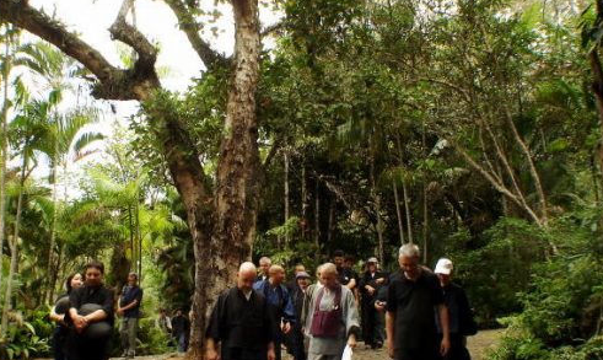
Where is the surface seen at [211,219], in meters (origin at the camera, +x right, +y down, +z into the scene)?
(-1.75, 0.77, 12.14)

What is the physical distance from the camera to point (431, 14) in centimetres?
1427

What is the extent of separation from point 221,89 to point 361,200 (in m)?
9.07

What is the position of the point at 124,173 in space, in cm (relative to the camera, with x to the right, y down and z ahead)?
(-769, -27, 2692)

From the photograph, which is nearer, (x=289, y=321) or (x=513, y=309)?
(x=289, y=321)

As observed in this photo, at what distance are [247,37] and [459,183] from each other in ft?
34.8

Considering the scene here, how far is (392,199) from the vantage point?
21.6 m

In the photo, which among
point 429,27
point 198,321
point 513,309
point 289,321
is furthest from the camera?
point 513,309

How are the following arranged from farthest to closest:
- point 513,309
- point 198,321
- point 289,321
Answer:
1. point 513,309
2. point 198,321
3. point 289,321

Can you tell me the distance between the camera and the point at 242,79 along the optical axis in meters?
12.3

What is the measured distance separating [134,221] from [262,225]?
4.27 metres

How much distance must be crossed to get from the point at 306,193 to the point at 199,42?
8677mm

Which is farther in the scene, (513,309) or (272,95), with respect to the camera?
(513,309)

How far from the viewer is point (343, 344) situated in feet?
23.6

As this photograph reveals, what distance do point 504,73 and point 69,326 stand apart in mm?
10782

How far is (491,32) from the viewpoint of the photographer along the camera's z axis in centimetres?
1383

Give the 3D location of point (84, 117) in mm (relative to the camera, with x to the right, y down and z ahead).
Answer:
(-5239, -1512, 14884)

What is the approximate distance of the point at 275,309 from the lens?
779 centimetres

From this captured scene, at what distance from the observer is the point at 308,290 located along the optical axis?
784cm

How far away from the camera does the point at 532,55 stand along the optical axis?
553 inches

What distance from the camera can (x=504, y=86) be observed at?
46.3 feet

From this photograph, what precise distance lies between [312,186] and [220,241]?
9743mm
